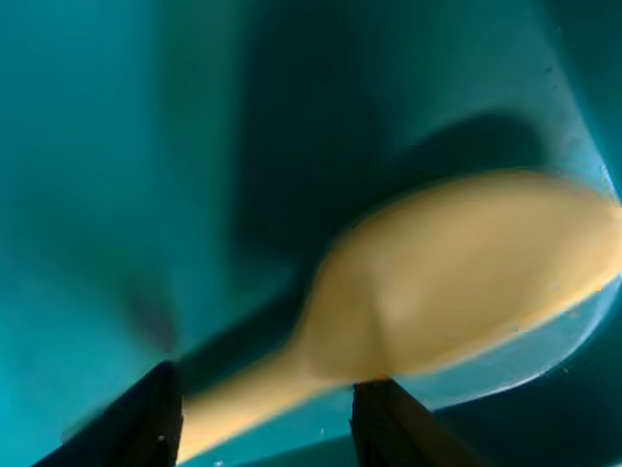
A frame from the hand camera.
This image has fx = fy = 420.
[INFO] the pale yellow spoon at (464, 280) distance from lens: 81 mm
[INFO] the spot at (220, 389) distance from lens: 101 mm
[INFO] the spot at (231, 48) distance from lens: 65 mm
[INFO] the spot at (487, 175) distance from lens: 75 mm
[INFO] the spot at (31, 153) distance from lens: 74 mm
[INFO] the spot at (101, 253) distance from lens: 85 mm
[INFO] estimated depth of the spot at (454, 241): 78 mm
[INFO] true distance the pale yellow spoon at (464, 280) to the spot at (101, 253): 73 mm
